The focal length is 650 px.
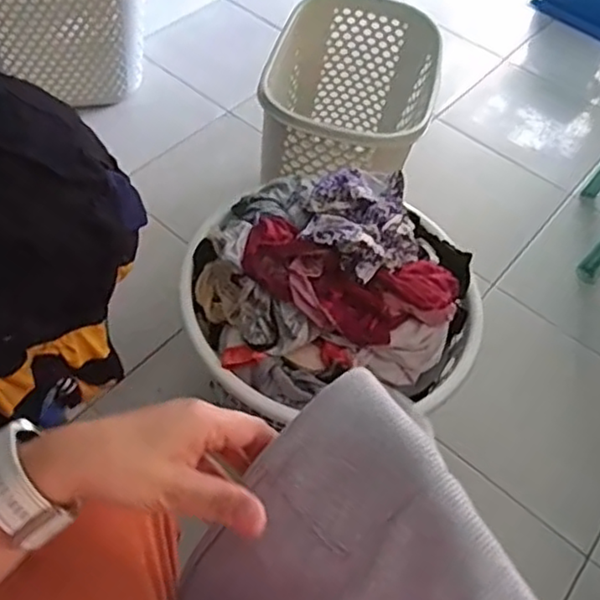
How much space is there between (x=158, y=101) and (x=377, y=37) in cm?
60.7

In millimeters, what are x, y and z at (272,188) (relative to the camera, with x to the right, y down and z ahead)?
(-47, -181, 1042)

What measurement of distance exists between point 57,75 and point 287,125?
0.72m

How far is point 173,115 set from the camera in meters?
1.66

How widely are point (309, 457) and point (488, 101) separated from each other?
1.63m

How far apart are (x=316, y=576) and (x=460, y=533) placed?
8.8 cm

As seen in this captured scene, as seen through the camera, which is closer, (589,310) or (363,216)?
(363,216)

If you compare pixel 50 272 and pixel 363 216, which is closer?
pixel 50 272

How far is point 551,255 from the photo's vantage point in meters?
1.55

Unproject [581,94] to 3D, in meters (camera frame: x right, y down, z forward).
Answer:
(0.906, -0.674, 2.191)

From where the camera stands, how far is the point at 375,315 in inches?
34.05

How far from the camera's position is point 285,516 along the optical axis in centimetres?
39.8

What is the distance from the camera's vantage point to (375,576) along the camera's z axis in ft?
1.20

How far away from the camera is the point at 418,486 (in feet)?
1.21

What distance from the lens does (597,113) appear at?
85.48 inches

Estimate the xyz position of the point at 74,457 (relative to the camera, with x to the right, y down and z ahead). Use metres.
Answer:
(-0.127, 0.088, 0.358)

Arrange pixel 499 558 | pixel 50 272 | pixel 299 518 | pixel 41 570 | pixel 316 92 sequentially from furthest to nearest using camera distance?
pixel 316 92 → pixel 50 272 → pixel 41 570 → pixel 299 518 → pixel 499 558

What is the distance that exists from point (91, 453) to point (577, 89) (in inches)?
87.92

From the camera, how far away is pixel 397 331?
0.91m

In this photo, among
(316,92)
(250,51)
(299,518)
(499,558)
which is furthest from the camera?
(250,51)

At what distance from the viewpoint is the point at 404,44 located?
1.36 metres

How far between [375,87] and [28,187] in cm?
93.2
